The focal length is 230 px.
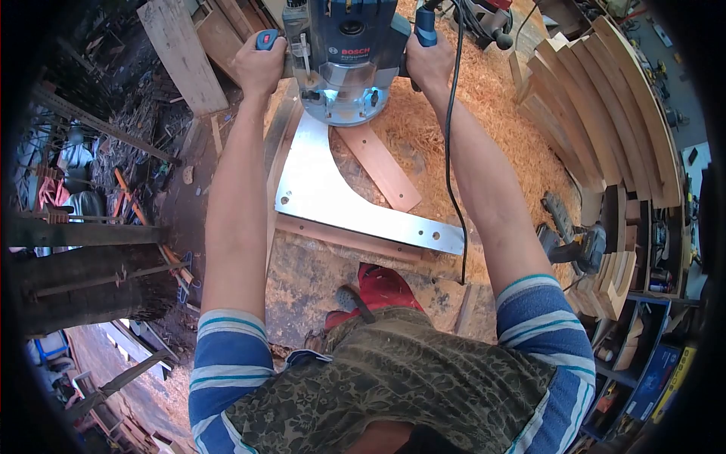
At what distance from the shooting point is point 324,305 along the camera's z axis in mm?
1296

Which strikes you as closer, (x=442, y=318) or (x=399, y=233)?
(x=399, y=233)

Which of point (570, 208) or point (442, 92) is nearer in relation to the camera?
point (442, 92)

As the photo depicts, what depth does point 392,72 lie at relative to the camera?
0.329 metres

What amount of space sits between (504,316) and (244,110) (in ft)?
1.393

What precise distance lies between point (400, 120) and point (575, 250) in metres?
0.494

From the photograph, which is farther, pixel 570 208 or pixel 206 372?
pixel 570 208

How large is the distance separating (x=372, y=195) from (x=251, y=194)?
0.845 ft

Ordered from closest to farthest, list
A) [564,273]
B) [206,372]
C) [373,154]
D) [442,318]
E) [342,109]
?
1. [206,372]
2. [342,109]
3. [373,154]
4. [564,273]
5. [442,318]

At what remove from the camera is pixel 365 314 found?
567 millimetres

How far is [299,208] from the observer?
1.293 feet

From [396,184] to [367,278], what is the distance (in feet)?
1.318

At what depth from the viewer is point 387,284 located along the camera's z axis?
0.684 m

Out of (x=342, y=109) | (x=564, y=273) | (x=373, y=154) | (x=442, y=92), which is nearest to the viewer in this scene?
(x=442, y=92)

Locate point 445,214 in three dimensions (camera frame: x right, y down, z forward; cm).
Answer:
(17.7, -1.8, 48.3)

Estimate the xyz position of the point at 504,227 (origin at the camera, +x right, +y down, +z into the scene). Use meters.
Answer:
(0.173, 0.006, 0.249)

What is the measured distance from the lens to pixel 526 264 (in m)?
0.210

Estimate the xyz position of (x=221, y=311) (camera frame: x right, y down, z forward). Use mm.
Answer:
(-140, 87, 188)

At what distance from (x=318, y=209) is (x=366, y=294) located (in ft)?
1.321

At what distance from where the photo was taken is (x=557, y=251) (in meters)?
0.415

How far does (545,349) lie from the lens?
138 millimetres

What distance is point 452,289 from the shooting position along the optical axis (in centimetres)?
137.8

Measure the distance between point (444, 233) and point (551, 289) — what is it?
0.250 meters
